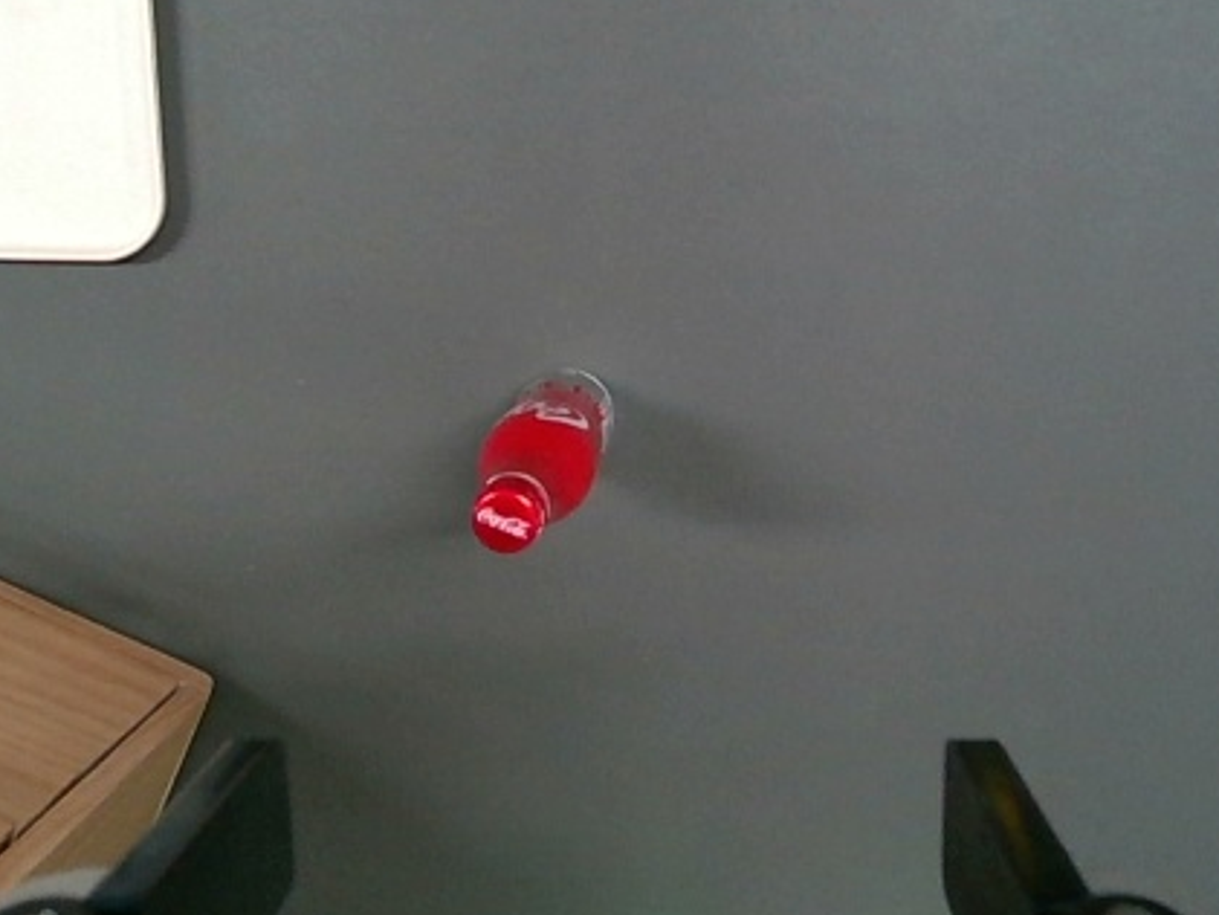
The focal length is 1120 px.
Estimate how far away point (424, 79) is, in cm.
58.6
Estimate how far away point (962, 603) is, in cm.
63.8
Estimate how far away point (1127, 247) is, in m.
0.60
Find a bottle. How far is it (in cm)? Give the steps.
Location: (540, 453)
Endpoints: (487, 435), (588, 486)
Size in pixels = sqrt((588 - 487)^2 + (486 - 435)^2) = 113 px
Real size ≈ 5.0 cm
Distance = focal length * real size / size in pixels = 1120 * 5.0 / 113 = 49.6 cm
